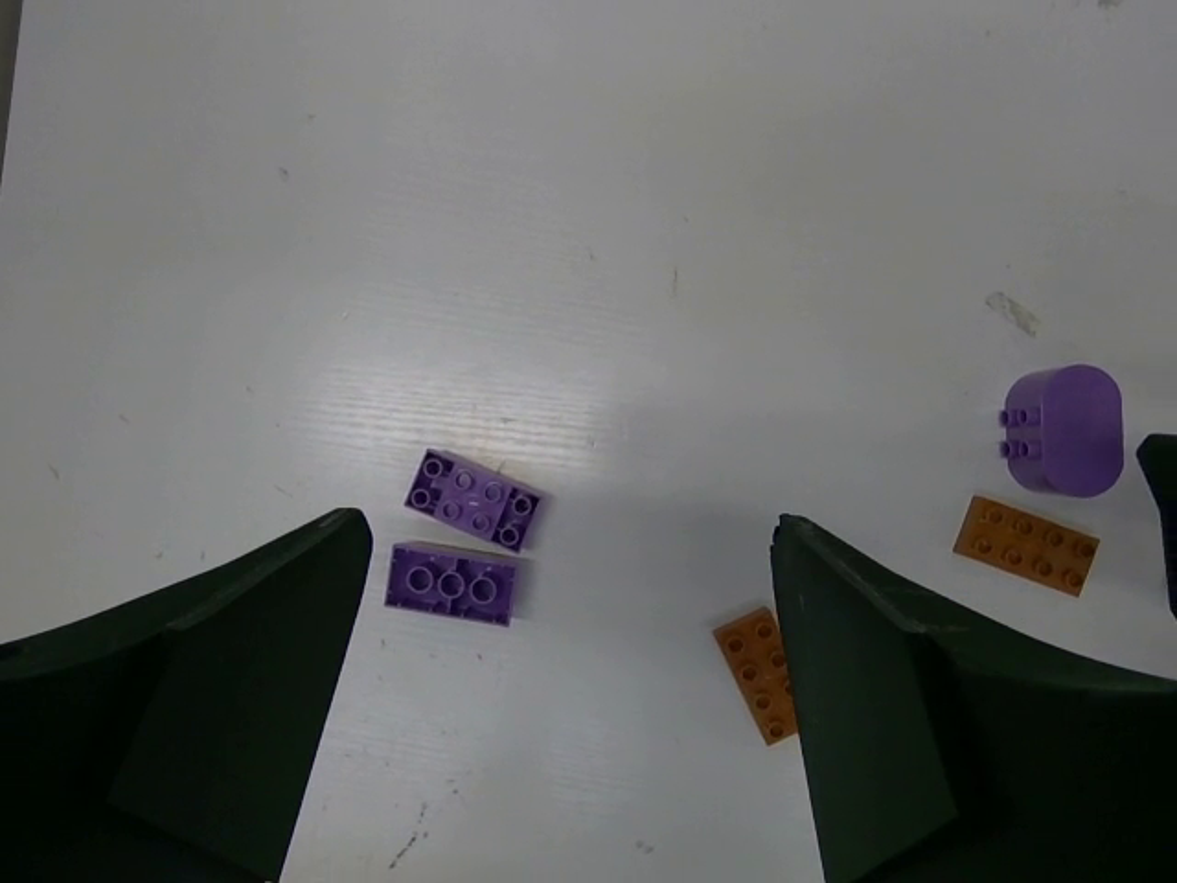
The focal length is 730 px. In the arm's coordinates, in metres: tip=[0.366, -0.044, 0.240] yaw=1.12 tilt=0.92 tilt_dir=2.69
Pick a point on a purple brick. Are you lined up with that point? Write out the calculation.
Purple brick: at (460, 492)
Going straight down, the gripper lands at: (582, 498)
Gap right in the picture ≈ -0.060 m
Gap up in the picture ≈ 0.003 m
Picture right, in the arm's axes = (cos(yaw), sin(yaw)) = (cos(1.12), sin(1.12)) = (0.436, 0.900)
Picture up, in the arm's axes = (-sin(yaw), cos(yaw)) = (-0.900, 0.436)
Move = gap right * picture right + gap up * picture up = -0.060 * (0.436, 0.900) + 0.003 * (-0.900, 0.436) = (-0.029, -0.053) m
Target = tip + move = (0.366, -0.044) + (-0.029, -0.053) = (0.337, -0.097) m
Distance to move = sqrt((-0.029)^2 + (-0.053)^2) = 0.060 m
Lined up (within 0.02 m)? 0.060 >= 0.02, so no
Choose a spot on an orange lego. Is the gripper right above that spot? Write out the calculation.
Orange lego: at (1006, 538)
Going straight down, the gripper lands at: (582, 498)
Gap right in the picture ≈ 0.215 m
Gap up in the picture ≈ -0.020 m
Picture right, in the arm's axes = (cos(yaw), sin(yaw)) = (cos(1.12), sin(1.12)) = (0.436, 0.900)
Picture up, in the arm's axes = (-sin(yaw), cos(yaw)) = (-0.900, 0.436)
Move = gap right * picture right + gap up * picture up = 0.215 * (0.436, 0.900) + (-0.020) * (-0.900, 0.436) = (0.112, 0.185) m
Target = tip + move = (0.366, -0.044) + (0.112, 0.185) = (0.478, 0.141) m
Distance to move = sqrt(0.112^2 + 0.185^2) = 0.216 m
Lined up (within 0.02 m)? 0.216 >= 0.02, so no
